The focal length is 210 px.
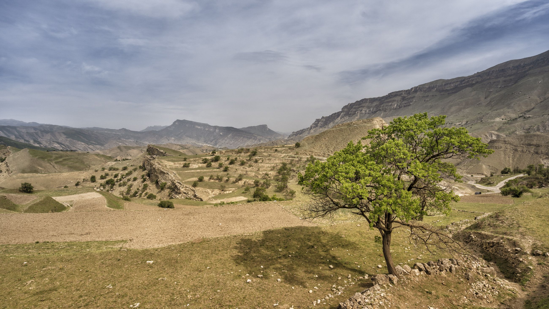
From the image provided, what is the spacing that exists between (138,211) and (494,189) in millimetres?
92702

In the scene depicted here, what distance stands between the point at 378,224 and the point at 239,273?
8176mm

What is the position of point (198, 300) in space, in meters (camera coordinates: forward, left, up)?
(9.38, 3.41, -6.57)

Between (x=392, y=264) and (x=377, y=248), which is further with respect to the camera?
(x=377, y=248)

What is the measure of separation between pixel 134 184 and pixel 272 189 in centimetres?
3844

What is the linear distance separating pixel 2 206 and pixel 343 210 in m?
36.0

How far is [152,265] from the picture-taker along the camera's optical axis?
12.5m

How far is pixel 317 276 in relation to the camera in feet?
39.6

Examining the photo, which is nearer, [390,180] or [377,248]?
[390,180]

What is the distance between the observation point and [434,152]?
37.6 feet

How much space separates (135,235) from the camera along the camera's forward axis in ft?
56.7

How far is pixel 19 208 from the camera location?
21.2 m

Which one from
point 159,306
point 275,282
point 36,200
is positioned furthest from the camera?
point 36,200

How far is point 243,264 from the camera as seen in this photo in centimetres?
1307

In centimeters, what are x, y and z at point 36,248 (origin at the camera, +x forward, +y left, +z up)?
(1420, 1625, -642)

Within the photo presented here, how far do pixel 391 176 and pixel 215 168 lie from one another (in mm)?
52698

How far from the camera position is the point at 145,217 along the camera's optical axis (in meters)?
21.6

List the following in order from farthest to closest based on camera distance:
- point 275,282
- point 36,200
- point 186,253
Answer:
point 36,200, point 186,253, point 275,282

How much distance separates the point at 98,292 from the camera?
9727 mm

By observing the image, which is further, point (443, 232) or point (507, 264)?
point (443, 232)

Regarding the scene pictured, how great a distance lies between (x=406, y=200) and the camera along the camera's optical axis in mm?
9289

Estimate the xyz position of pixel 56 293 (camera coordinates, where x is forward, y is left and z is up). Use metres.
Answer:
(9.45, 9.91, -6.33)

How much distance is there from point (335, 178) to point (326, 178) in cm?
51
